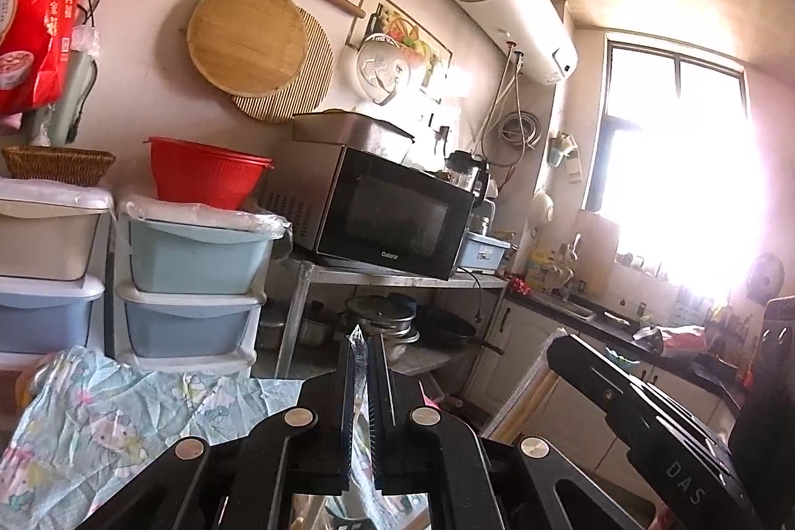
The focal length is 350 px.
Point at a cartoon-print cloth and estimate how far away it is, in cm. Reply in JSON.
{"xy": [99, 419], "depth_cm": 37.7}
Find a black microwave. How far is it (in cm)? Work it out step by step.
Pixel: (350, 204)
Opposite edges: (349, 260), (379, 156)
Apparent size = √((379 - 349)² + (260 - 156)²) = 108 px
True size ≈ 25.4 cm
Depth = focal length × true size / apparent size = 350 × 25.4 / 108 = 82.3 cm
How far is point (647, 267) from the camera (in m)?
1.49
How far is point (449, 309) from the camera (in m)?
1.76
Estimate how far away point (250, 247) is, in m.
0.68
